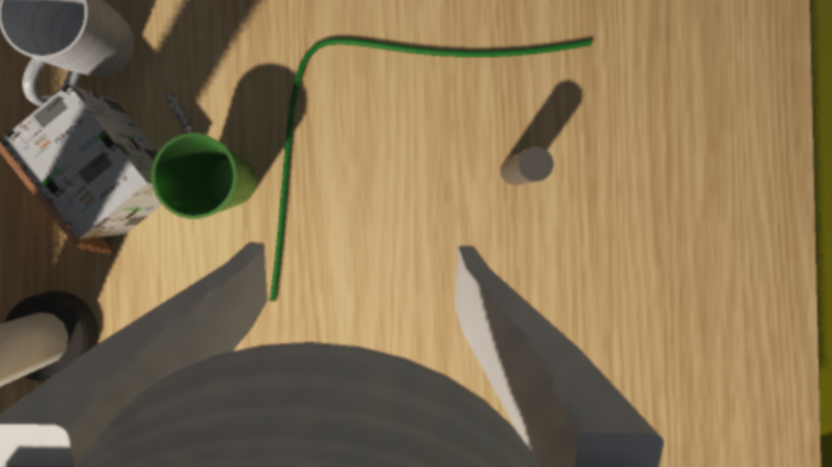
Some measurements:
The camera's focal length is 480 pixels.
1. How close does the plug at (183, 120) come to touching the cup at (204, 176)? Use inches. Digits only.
1.4
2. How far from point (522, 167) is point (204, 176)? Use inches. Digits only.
12.3
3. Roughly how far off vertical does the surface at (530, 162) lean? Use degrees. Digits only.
89
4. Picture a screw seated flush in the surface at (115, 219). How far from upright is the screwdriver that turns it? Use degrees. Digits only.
89
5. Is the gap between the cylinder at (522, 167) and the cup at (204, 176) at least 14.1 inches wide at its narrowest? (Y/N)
N.
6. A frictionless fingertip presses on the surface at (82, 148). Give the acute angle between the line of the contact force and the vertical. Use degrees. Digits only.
0
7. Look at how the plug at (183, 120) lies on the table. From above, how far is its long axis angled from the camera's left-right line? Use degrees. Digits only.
62
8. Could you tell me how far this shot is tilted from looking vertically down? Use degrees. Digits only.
4
